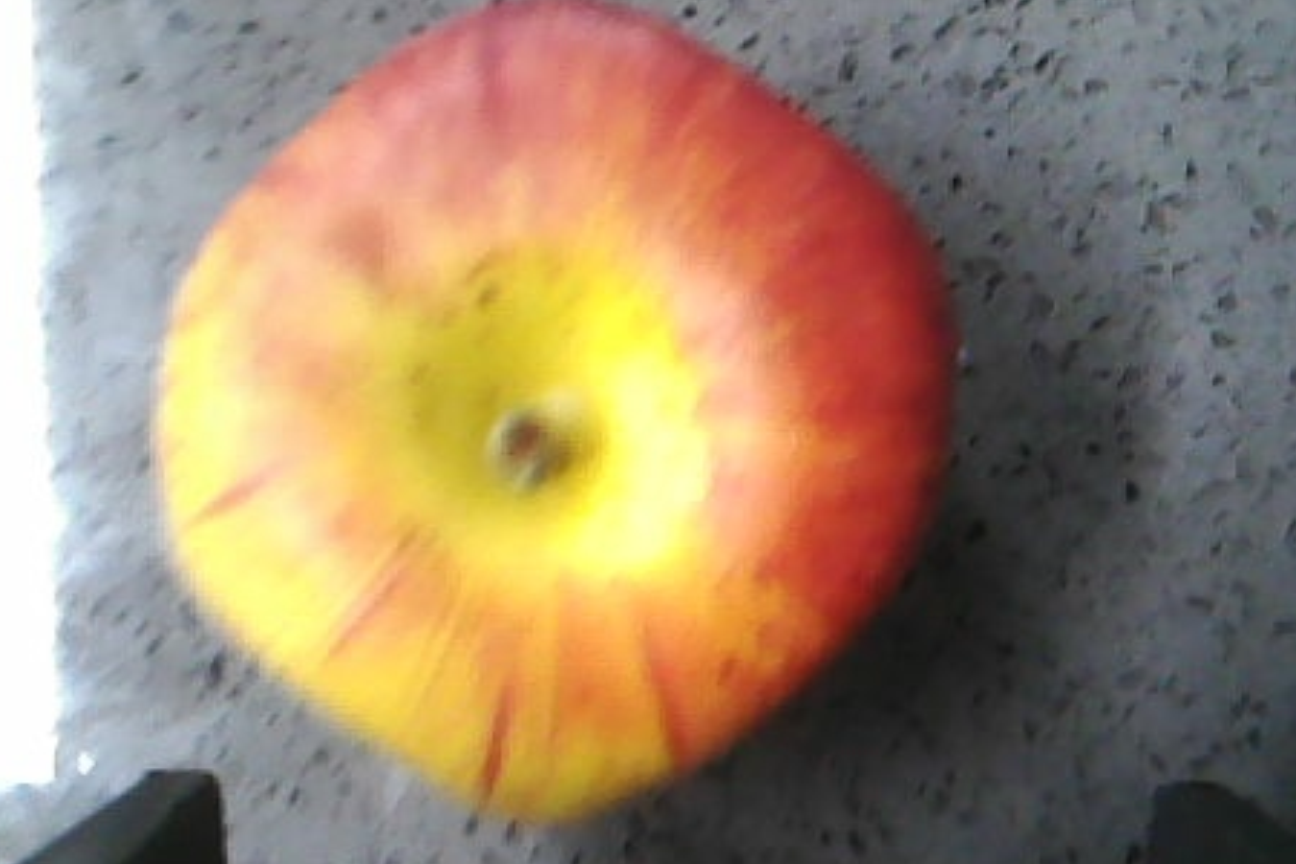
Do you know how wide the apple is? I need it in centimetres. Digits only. 6.5
